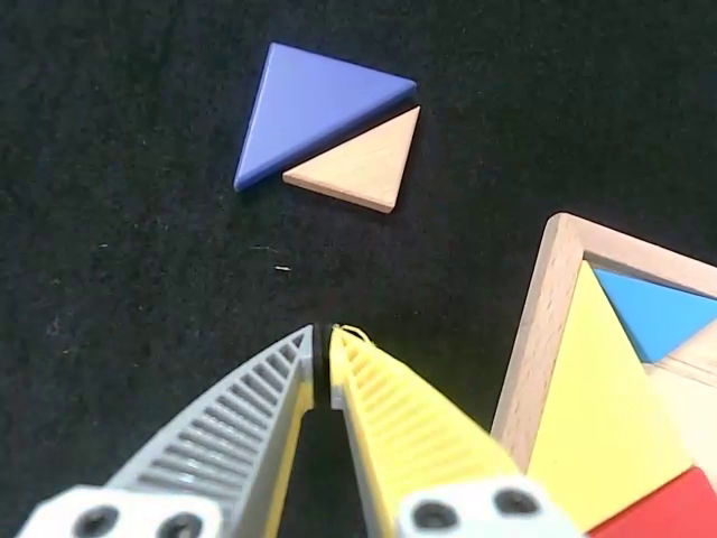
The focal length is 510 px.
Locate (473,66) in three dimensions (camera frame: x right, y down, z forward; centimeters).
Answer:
(4.4, -6.8, 17.8)

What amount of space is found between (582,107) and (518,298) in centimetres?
7.2

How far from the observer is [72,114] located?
159 mm

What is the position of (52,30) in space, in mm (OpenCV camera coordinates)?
(-94, -74, 162)

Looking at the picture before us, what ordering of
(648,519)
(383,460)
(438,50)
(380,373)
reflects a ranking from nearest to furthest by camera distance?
1. (383,460)
2. (380,373)
3. (648,519)
4. (438,50)

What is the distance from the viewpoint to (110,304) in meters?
0.151

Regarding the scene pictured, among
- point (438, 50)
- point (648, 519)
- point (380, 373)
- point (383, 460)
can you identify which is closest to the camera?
point (383, 460)

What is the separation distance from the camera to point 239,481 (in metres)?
0.081

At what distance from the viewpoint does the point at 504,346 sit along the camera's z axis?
16.3cm

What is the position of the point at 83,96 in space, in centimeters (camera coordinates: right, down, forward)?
(-8.2, -5.2, 16.0)

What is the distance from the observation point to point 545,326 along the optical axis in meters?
0.158

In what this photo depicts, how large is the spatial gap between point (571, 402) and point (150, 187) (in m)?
0.144

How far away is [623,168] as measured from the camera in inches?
6.93

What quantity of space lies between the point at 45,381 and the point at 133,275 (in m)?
0.038

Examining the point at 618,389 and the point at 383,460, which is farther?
the point at 618,389

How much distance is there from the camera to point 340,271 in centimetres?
16.1

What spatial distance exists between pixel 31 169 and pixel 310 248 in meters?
0.087

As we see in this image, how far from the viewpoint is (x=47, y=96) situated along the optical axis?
0.159m

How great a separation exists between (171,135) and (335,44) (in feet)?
0.205

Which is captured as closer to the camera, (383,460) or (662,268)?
(383,460)

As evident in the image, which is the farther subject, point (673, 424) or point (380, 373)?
point (673, 424)

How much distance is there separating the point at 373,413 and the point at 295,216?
0.078m

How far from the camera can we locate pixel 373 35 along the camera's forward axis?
0.576 feet
